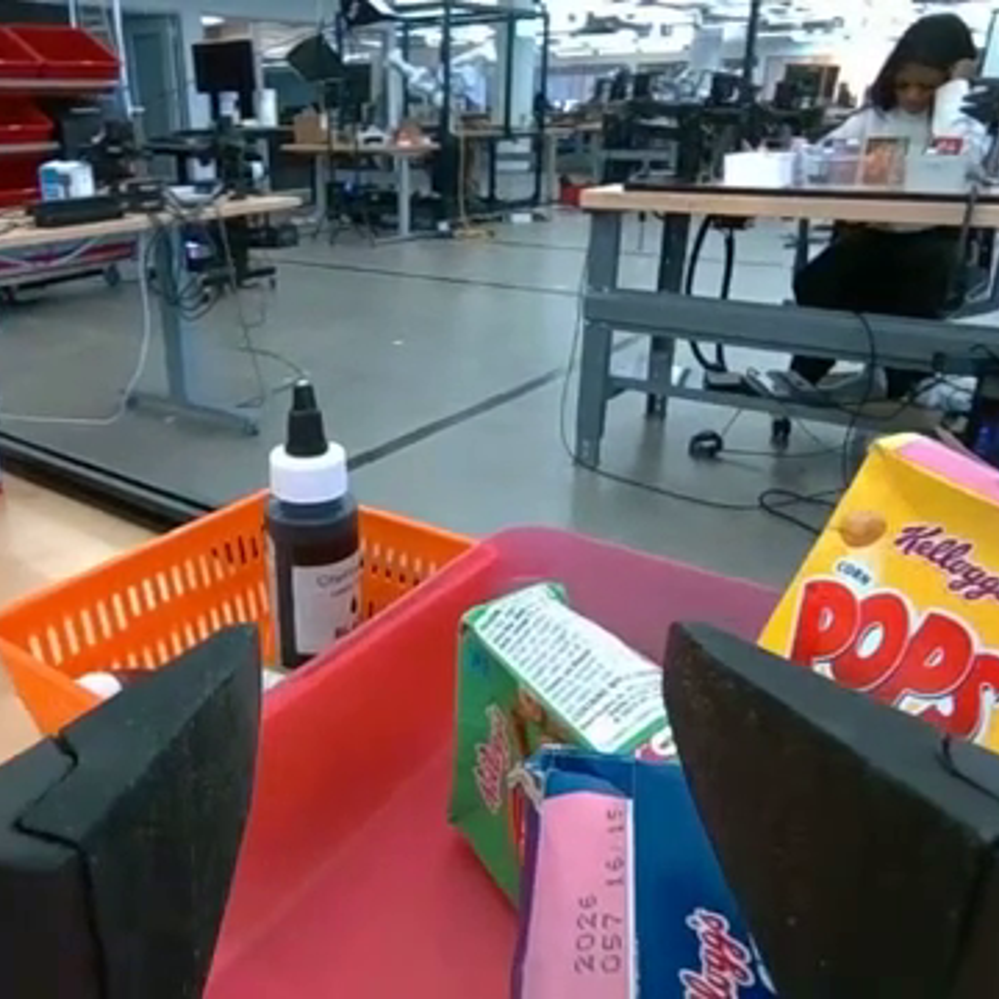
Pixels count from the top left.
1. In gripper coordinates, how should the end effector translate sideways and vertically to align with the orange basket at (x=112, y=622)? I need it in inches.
left by 4.2 inches; down by 4.0 inches
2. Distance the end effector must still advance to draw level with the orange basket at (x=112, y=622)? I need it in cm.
about 19.8 centimetres
